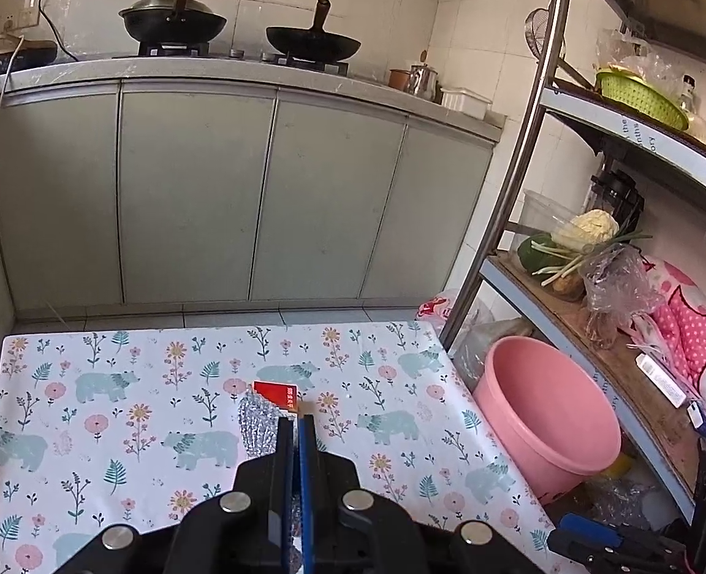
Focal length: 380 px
The spot at 393,552 appears at a camera distance of 5.8 centimeters.
Relative to the camera, the spot at 542,425 sits at a depth of 51.7 centimeters.
Between the spot at 440,172 and the spot at 537,365, the one that comes first in depth is the spot at 537,365.
